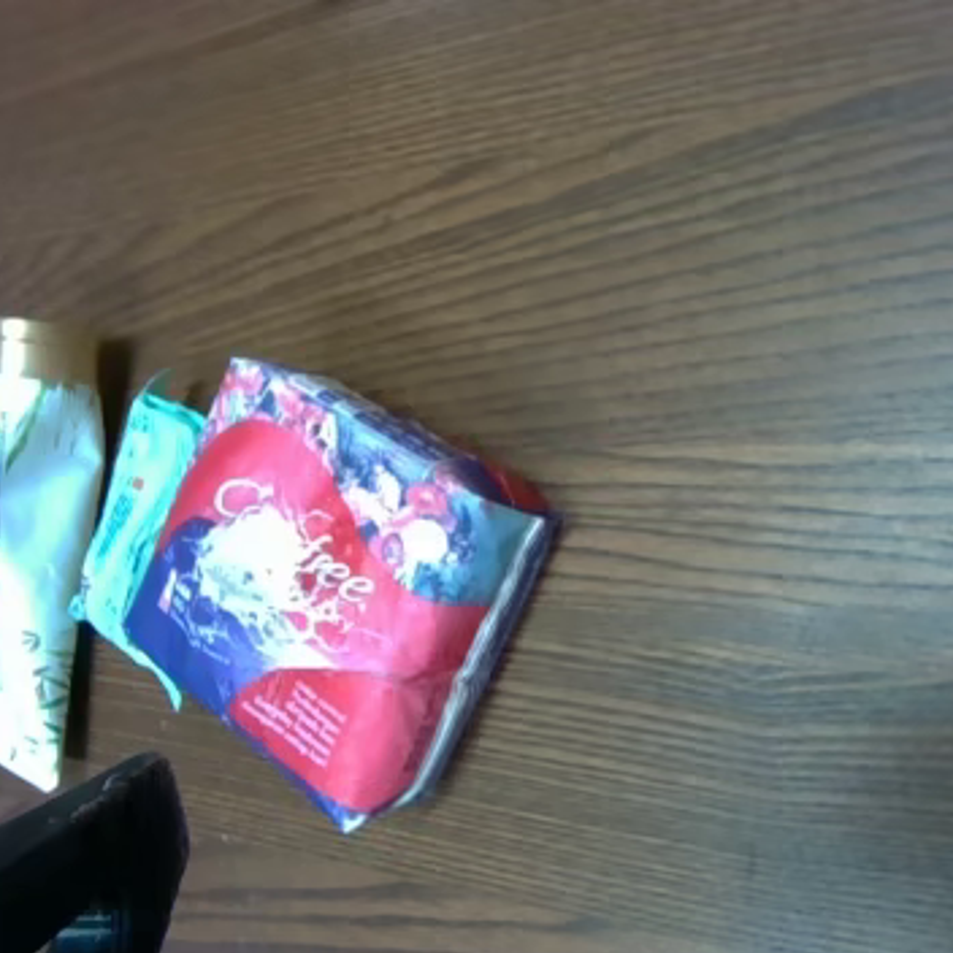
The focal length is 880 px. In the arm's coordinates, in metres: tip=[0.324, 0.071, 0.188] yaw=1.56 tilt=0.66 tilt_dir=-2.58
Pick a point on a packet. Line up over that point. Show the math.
Packet: pixel (353, 545)
Going straight down, the gripper lands at: (844, 659)
Error right in the picture ≈ -0.147 m
Error up in the picture ≈ 0.035 m
Picture right, in the arm's axes = (cos(yaw), sin(yaw)) = (cos(1.56), sin(1.56)) = (0.011, 1.000)
Picture up, in the arm's axes = (-sin(yaw), cos(yaw)) = (-1.000, 0.011)
Move = error right · picture right + error up · picture up = -0.147 · (0.011, 1.000) + 0.035 · (-1.000, 0.011) = (-0.037, -0.147) m
New position = tip + move = (0.324, 0.071) + (-0.037, -0.147) = (0.287, -0.076) m
Length of the move = √((-0.037)² + (-0.147)²) = 0.152 m
Lined up before the move (within 0.02 m)? 0.152 ≥ 0.02, so no
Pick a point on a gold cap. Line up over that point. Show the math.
Gold cap: pixel (41, 350)
Going straight down, the gripper lands at: (844, 659)
Error right in the picture ≈ -0.337 m
Error up in the picture ≈ 0.124 m
Picture right, in the arm's axes = (cos(yaw), sin(yaw)) = (cos(1.56), sin(1.56)) = (0.011, 1.000)
Picture up, in the arm's axes = (-sin(yaw), cos(yaw)) = (-1.000, 0.011)
Move = error right · picture right + error up · picture up = -0.337 · (0.011, 1.000) + 0.124 · (-1.000, 0.011) = (-0.128, -0.336) m
New position = tip + move = (0.324, 0.071) + (-0.128, -0.336) = (0.196, -0.265) m
Length of the move = √((-0.128)² + (-0.336)²) = 0.360 m
Lined up before the move (within 0.02 m)? 0.360 ≥ 0.02, so no
